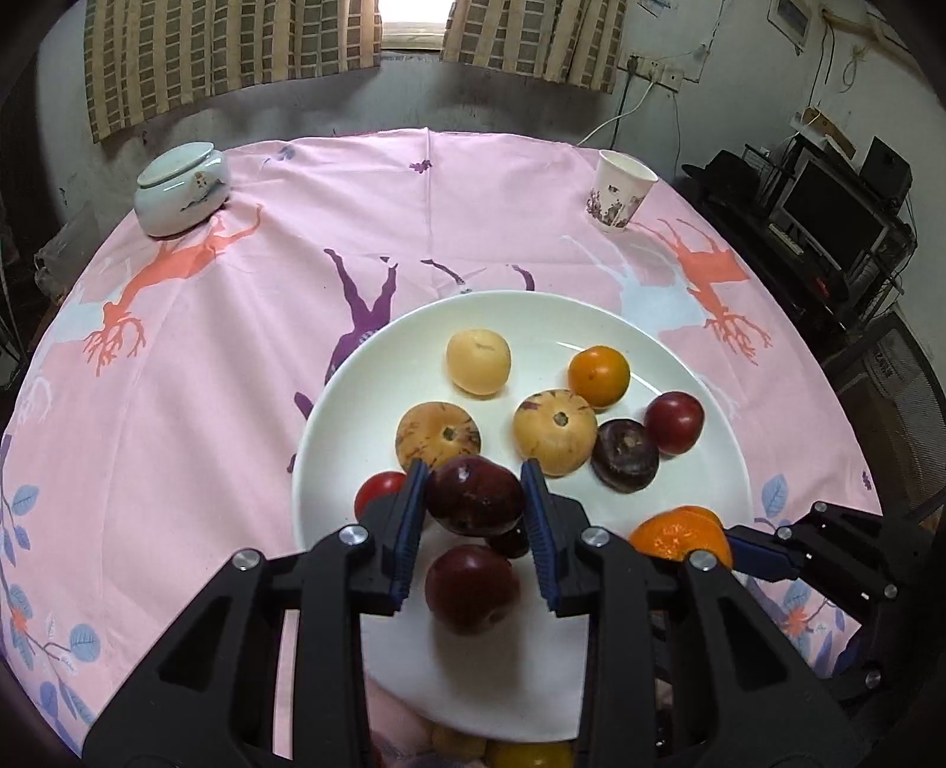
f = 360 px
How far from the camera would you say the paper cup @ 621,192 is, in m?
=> Looks like 0.331m.
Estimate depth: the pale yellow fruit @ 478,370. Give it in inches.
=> The camera is 7.8in from the pale yellow fruit @ 478,370.
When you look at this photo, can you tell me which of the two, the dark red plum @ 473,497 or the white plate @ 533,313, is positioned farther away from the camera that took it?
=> The white plate is farther.
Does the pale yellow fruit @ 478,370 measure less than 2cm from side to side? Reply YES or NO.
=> NO
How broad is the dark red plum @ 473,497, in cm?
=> Roughly 3.1cm.
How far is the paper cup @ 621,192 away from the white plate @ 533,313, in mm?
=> roughly 216mm
